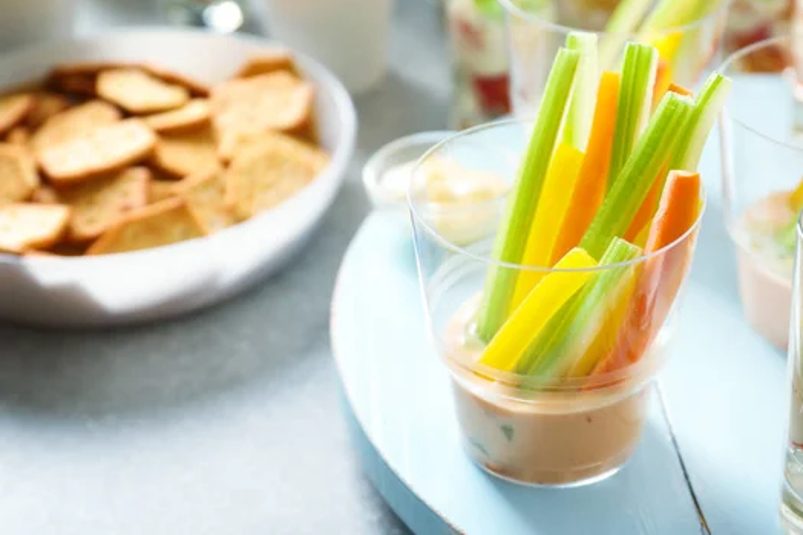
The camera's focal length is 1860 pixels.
Query: What gripper opening do I need for the orange carrot stick located at <658, 270> in cm? Number only.
Result: 1.0
Query: What gripper opening do I need for the clear glass cup located at <529, 400> in cm? Number only.
Result: 7.1
Query: Distance of the celery stick located at <526, 198> from the lens in cm? Number only.
Result: 49.0
Query: quick check: the orange carrot stick located at <658, 270> or the cracker located at <149, 229> closer to cam?
Result: orange carrot stick
